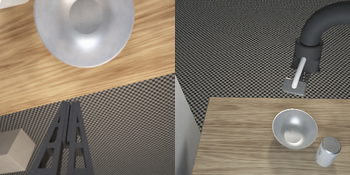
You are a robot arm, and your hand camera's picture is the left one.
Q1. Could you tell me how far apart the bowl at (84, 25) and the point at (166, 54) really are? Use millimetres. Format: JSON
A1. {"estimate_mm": 207}

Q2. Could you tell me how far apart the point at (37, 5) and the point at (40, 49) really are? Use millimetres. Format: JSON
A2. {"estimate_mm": 122}

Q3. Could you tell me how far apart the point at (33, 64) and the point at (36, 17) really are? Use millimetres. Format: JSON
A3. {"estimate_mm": 149}

